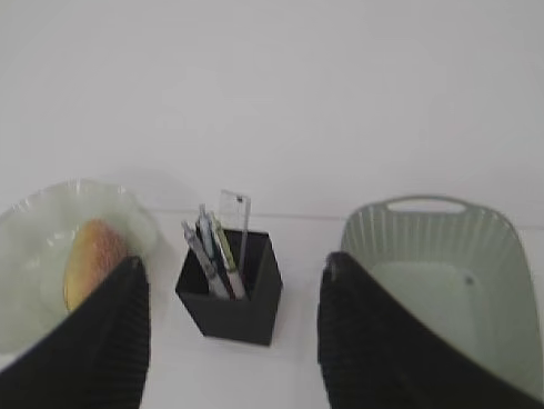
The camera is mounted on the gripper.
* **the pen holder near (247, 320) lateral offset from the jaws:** 2.0cm to the right
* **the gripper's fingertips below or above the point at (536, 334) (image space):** above
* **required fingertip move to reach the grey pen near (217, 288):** 0.7cm to the left, then 25.6cm down, then 32.0cm forward
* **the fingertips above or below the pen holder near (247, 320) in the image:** above
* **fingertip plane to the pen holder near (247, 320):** 29.5cm
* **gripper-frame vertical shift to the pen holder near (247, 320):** 27.3cm down
